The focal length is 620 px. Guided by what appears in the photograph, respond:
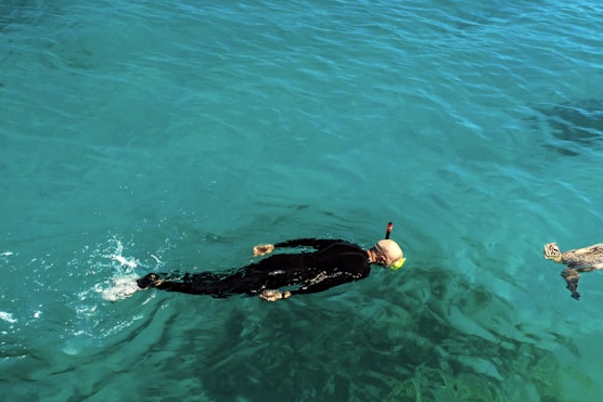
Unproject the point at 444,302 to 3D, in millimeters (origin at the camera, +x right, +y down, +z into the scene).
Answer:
(3181, 2272, 13574)

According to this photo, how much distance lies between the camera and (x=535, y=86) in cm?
2175

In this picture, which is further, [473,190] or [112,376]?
[473,190]

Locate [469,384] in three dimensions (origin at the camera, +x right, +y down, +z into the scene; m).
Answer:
(3.27, 3.57, 11.74)

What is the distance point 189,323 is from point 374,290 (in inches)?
159

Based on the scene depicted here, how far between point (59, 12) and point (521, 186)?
17845 millimetres

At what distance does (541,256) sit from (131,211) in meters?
10.1

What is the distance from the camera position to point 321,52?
904 inches

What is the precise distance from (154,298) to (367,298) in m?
4.51

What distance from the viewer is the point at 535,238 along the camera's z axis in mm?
15513

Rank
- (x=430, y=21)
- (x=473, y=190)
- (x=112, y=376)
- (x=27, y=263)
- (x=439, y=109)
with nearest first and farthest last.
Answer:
(x=112, y=376) < (x=27, y=263) < (x=473, y=190) < (x=439, y=109) < (x=430, y=21)

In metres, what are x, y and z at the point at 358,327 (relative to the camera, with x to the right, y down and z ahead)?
(1.20, 2.64, 12.76)

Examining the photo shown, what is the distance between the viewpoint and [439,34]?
24.8 m

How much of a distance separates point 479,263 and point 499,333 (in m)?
2.21

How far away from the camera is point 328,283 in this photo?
13020 mm

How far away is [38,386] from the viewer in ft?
37.6

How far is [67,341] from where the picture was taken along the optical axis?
12.2 metres

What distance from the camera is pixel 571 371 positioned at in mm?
12211

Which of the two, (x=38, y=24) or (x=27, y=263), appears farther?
(x=38, y=24)

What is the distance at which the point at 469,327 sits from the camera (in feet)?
42.7

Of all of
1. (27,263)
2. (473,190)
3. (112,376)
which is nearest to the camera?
(112,376)

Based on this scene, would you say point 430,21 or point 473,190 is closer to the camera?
point 473,190

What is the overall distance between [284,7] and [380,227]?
13760 mm
